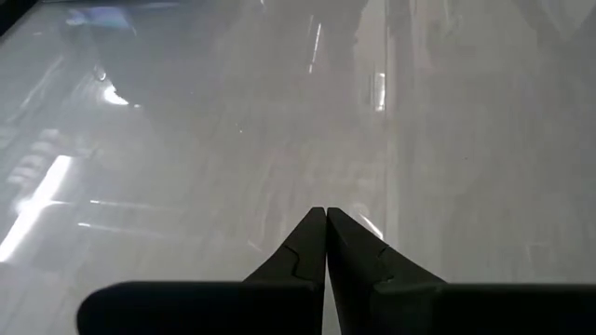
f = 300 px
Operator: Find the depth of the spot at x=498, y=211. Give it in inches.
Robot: Roughly 6 inches from the viewpoint.
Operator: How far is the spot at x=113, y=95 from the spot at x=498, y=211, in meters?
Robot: That's roughly 0.29 meters.
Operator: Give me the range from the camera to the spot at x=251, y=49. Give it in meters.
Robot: Looks like 0.26 meters.
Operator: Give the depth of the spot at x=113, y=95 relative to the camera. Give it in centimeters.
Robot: Its depth is about 25 centimeters.
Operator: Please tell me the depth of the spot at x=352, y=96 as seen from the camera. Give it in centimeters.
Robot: It's roughly 21 centimeters from the lens.
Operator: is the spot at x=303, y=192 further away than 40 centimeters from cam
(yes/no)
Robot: no
